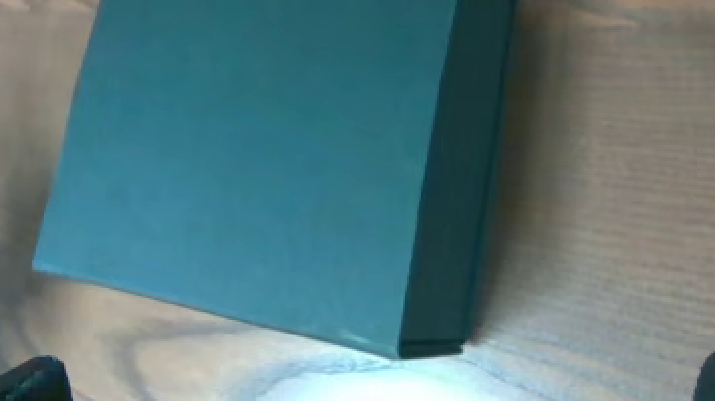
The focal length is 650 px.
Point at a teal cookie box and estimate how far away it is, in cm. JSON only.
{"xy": [275, 175], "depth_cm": 26.4}
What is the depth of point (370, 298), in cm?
23.5
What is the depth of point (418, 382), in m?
0.308
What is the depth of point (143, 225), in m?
0.289
